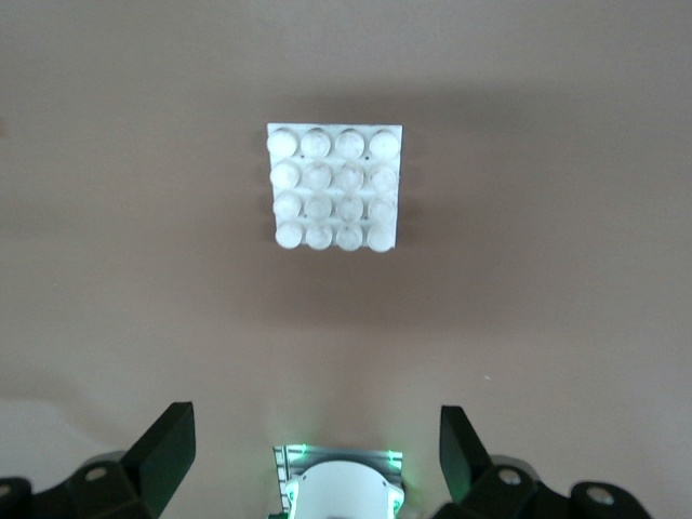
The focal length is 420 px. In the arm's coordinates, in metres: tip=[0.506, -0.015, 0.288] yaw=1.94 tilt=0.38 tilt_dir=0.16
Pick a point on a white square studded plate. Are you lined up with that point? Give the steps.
White square studded plate: at (335, 172)
Going straight down, the gripper lands at: (357, 190)
Gap right in the picture ≈ -0.022 m
Gap up in the picture ≈ 0.015 m
Picture right, in the arm's axes = (cos(yaw), sin(yaw)) = (cos(1.94), sin(1.94)) = (-0.361, 0.933)
Picture up, in the arm's axes = (-sin(yaw), cos(yaw)) = (-0.933, -0.361)
Move = gap right × picture right + gap up × picture up = -0.022 × (-0.361, 0.933) + 0.015 × (-0.933, -0.361) = (-0.006, -0.026) m
Target = tip + move = (0.506, -0.015) + (-0.006, -0.026) = (0.500, -0.041) m
Length of the move = √((-0.006)² + (-0.026)²) = 0.027 m
Lined up (within 0.02 m)? 0.027 ≥ 0.02, so no
